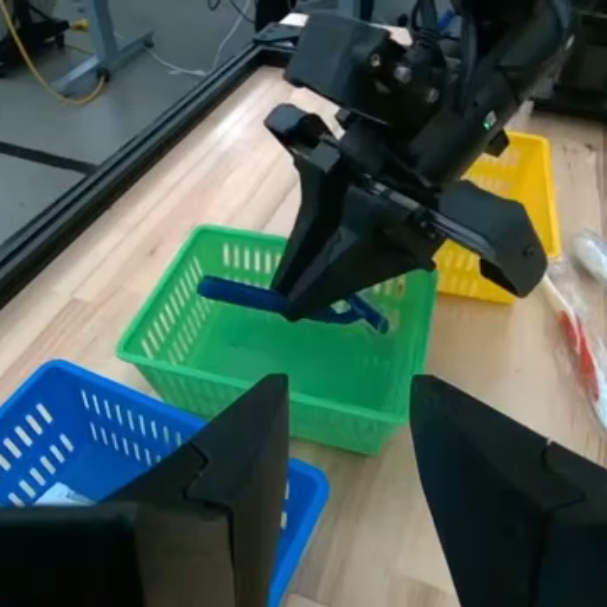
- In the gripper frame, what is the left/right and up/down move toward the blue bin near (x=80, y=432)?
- Left: 12.7cm, down: 10.3cm
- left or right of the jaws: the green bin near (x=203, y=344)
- Left
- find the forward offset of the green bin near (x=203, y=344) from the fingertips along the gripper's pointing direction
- 22.1cm
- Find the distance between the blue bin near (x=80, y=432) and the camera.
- 28.5cm
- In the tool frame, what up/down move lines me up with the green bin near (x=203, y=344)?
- Down: 8.4cm
